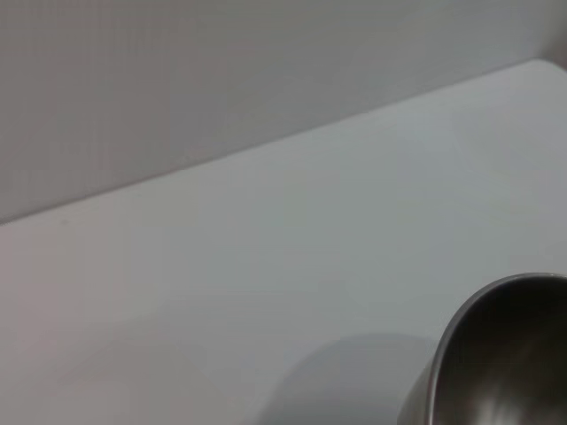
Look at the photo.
<question>please estimate depth for the surface at (138, 65)
(Unit: meters) Answer in a sentence.</question>
<answer>It's roughly 0.352 m from the lens.</answer>
<question>Can you tell me whether the surface at (302, 119) or the surface at (122, 405) is closer to the camera? Answer in a sentence.</question>
<answer>The surface at (122, 405) is nearer the lens.</answer>
<question>Less than 0.2 m between the lens and the surface at (97, 175)?</question>
<answer>no</answer>
<question>Please report the distance between the lens and the surface at (165, 325). (Unit: meters) Tell me briefly.</question>
<answer>0.356 m from the camera.</answer>
<question>distance from camera to the surface at (112, 267) in meters? Tell me briefly.</question>
<answer>0.381 m, roughly.</answer>
<question>Guess how far the surface at (386, 274) is from the lens. (Unit: meters) Answer in a sentence.</question>
<answer>That's 0.415 m.</answer>
